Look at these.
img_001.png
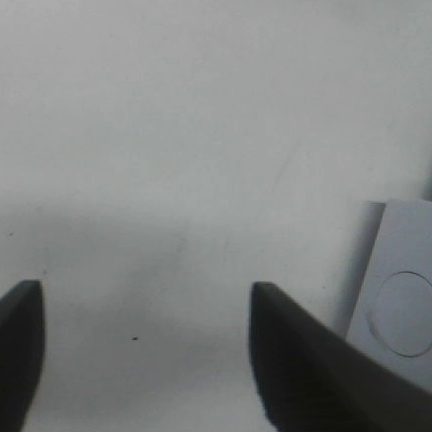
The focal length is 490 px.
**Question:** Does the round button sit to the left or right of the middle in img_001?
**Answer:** right

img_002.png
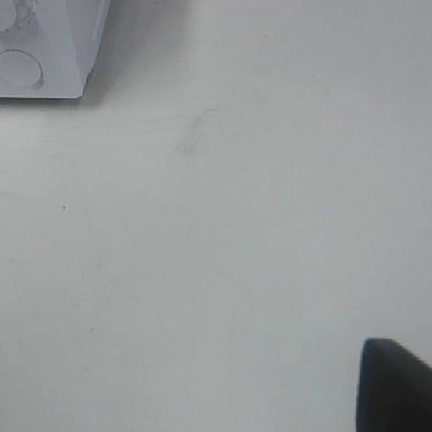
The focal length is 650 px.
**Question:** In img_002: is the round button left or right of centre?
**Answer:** left

